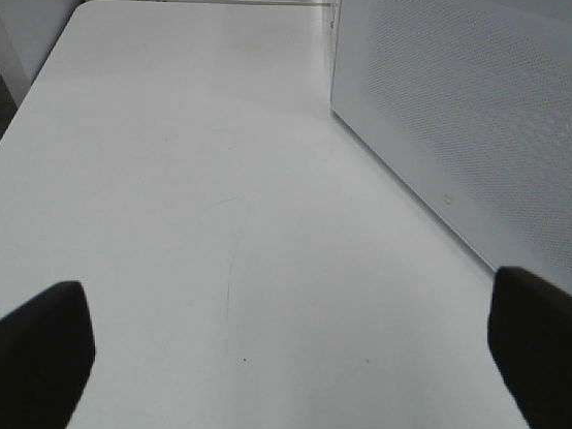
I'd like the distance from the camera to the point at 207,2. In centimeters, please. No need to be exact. 69 cm
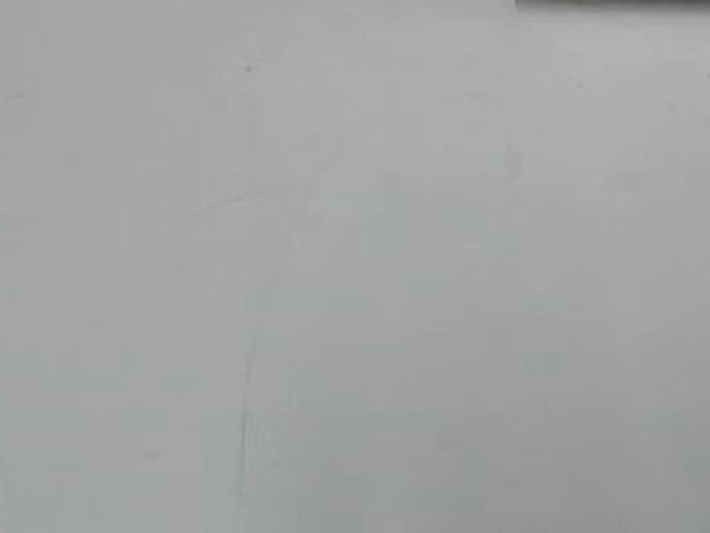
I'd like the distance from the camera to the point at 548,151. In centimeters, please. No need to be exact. 48 cm
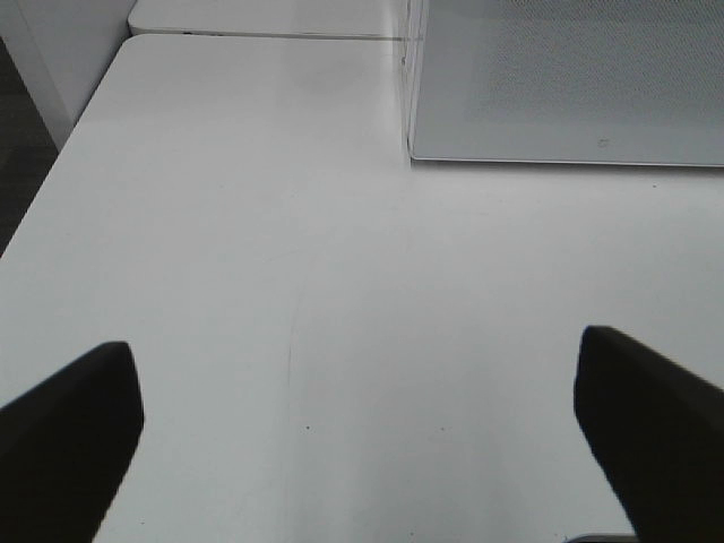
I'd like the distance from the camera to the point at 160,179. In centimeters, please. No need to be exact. 53 cm
